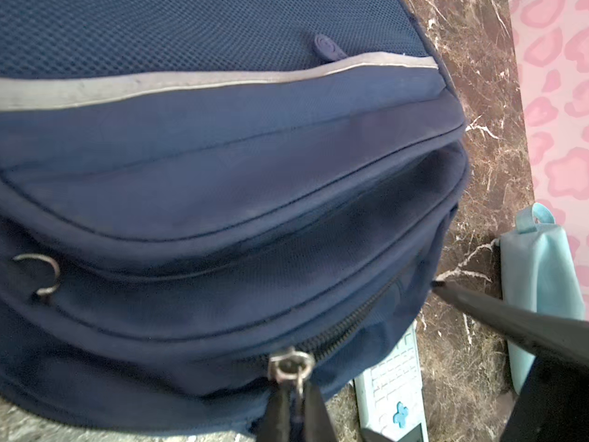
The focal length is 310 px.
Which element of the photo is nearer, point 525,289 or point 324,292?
point 324,292

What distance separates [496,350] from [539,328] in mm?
395

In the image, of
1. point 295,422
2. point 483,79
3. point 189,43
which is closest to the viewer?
point 295,422

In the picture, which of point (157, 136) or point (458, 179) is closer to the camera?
point (157, 136)

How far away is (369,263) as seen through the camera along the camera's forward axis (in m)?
0.106

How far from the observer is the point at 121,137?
8.0cm

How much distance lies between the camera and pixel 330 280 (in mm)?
97

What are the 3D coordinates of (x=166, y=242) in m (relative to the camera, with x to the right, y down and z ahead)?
(-0.032, 0.005, 0.077)

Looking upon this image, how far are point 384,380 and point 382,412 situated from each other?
2.5 centimetres

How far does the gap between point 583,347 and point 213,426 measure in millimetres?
129

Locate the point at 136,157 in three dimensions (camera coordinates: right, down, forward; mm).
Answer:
(-41, -15, 82)

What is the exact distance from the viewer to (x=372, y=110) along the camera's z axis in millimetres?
137

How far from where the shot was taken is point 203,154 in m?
0.091

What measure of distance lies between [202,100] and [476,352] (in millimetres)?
452

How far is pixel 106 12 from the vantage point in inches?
3.58

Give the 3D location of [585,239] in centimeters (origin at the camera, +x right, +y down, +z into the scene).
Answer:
(54.1, 3.2, 57.7)

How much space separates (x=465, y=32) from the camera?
0.491 m

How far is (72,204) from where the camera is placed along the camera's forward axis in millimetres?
71

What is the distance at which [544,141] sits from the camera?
623 mm

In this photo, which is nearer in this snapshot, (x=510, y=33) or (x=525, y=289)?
(x=525, y=289)

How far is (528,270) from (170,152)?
1.596 feet

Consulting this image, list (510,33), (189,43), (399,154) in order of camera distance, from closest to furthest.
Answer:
1. (189,43)
2. (399,154)
3. (510,33)

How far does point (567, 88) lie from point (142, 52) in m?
0.776
